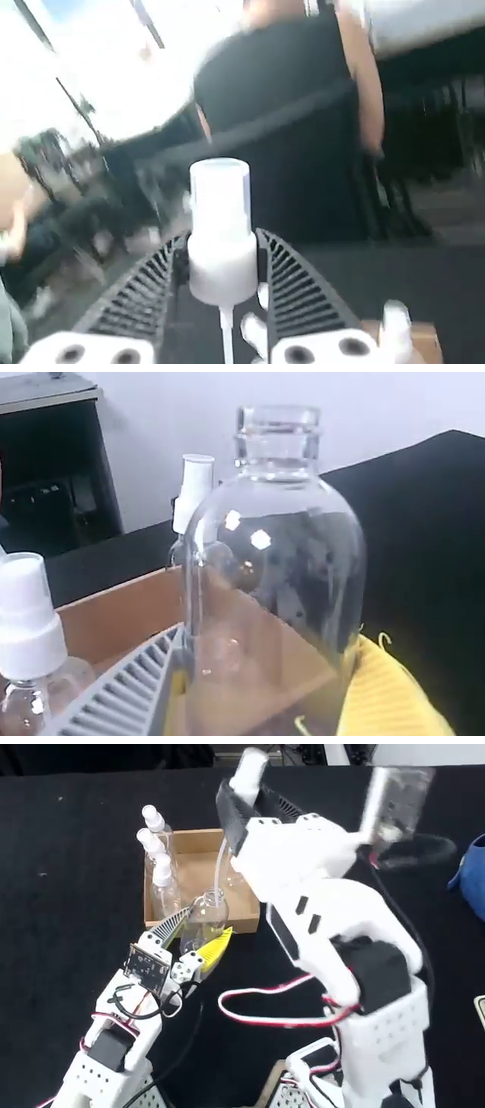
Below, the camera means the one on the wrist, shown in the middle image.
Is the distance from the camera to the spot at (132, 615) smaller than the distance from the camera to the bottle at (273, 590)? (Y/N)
N
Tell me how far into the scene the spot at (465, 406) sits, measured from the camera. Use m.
about 0.714 metres
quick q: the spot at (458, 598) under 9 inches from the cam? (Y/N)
N
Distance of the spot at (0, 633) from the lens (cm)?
about 15.0 centimetres
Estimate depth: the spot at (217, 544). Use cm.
about 10.2 centimetres
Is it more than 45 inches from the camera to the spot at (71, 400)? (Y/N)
Y
